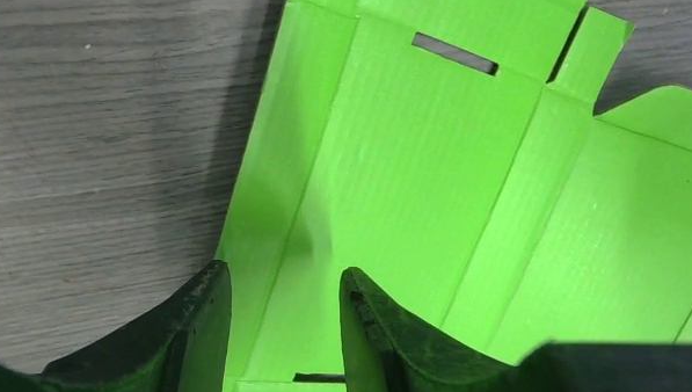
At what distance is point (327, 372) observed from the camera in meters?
0.175

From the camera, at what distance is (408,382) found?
6.3 cm

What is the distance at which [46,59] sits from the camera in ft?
0.403

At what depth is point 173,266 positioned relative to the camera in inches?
6.06

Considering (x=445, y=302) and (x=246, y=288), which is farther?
(x=445, y=302)

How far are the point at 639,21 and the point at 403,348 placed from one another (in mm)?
167

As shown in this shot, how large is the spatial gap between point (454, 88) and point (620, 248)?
109 mm

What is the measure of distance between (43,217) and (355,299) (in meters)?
0.093

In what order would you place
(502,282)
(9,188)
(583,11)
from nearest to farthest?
(9,188) < (583,11) < (502,282)

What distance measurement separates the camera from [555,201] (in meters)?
0.198

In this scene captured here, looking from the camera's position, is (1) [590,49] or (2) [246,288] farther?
(1) [590,49]

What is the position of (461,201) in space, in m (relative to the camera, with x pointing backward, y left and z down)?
(-0.179, -0.040, 0.002)

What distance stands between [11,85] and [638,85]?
21.0 cm

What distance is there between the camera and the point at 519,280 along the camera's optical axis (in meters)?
0.204

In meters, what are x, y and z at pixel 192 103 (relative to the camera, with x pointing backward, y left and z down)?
(-0.141, 0.044, -0.026)

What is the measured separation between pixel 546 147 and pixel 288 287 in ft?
0.343

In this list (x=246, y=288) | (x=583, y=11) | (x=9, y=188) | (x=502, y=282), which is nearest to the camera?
(x=9, y=188)

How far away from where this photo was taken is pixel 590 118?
191mm

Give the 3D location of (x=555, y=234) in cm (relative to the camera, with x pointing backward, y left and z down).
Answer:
(-20.3, -8.1, 1.5)

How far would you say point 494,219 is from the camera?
18.8cm

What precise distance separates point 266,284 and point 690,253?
18.5 cm

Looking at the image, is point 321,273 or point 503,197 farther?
point 503,197

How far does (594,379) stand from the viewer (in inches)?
1.33
